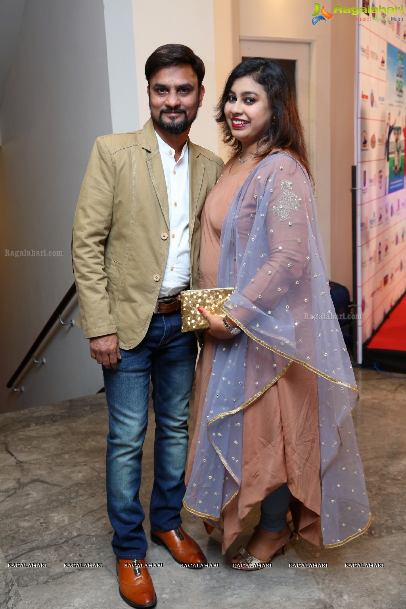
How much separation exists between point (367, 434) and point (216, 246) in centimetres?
162

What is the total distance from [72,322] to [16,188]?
258cm

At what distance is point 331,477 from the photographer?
1.70 metres

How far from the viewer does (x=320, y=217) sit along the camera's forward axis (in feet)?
16.7

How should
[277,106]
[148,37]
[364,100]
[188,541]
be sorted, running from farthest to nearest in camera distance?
[364,100]
[148,37]
[188,541]
[277,106]

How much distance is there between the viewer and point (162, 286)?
1.72 metres

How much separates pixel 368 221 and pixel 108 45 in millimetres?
2050

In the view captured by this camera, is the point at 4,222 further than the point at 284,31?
Yes

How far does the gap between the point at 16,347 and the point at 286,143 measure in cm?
588

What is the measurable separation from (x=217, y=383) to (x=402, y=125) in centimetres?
362

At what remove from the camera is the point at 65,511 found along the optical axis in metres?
2.24

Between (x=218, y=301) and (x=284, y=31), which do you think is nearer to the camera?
(x=218, y=301)

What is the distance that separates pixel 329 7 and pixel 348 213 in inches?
69.0

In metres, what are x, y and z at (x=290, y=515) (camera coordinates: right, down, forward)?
(0.32, 0.78, 2.10)

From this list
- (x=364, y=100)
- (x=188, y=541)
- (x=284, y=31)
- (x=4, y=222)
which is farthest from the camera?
(x=4, y=222)

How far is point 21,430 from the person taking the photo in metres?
3.07

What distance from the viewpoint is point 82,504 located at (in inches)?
90.4

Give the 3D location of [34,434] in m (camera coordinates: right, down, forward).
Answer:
(-0.89, 0.69, 3.01)

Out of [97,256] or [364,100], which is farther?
[364,100]

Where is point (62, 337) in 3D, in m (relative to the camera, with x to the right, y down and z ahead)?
(-1.16, 0.27, 4.68)

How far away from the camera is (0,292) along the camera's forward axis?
7.64 metres

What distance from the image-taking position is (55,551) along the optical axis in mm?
1990

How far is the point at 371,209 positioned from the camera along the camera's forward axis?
157 inches
